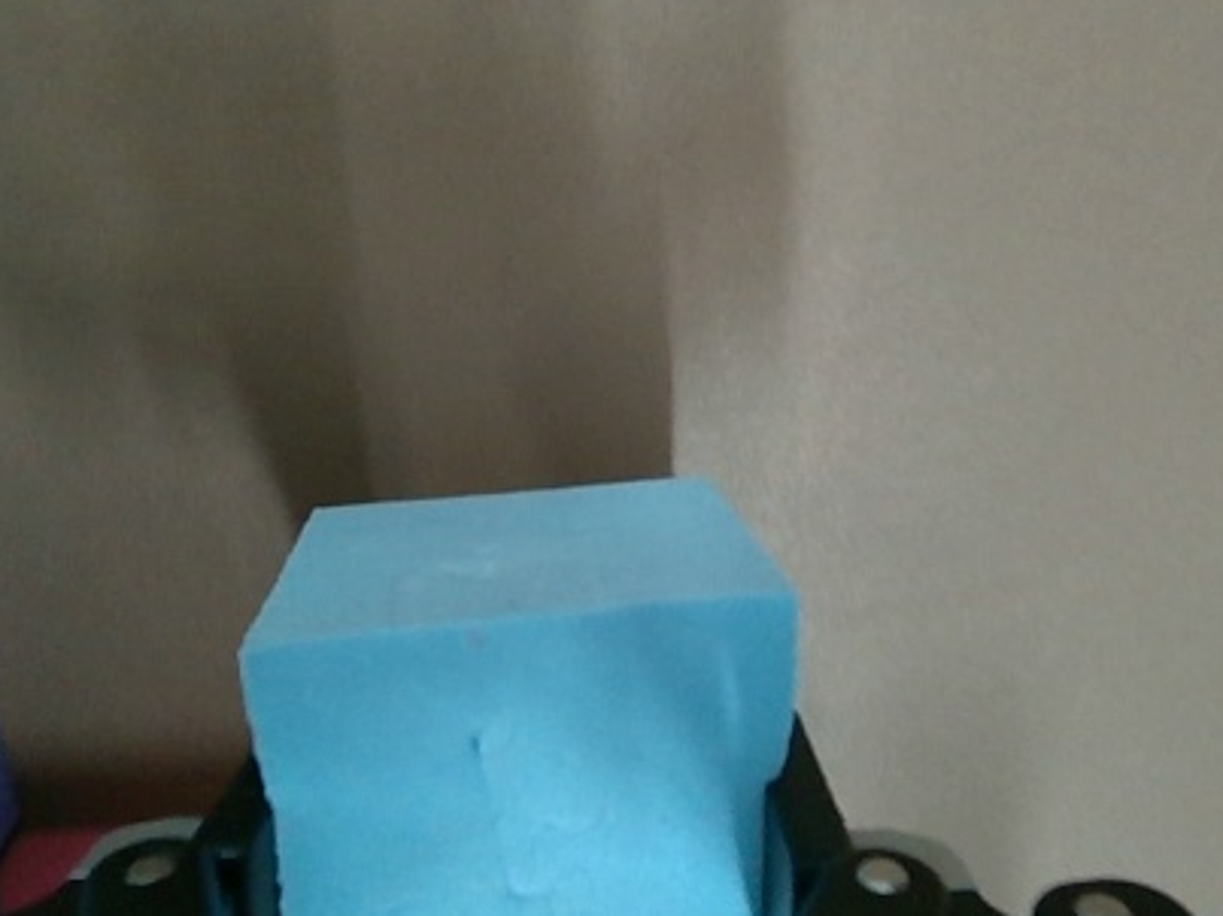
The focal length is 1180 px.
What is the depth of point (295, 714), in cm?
12.6
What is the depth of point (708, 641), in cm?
13.1
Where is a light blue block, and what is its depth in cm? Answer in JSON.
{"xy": [520, 699], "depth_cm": 12.9}
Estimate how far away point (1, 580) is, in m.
0.20
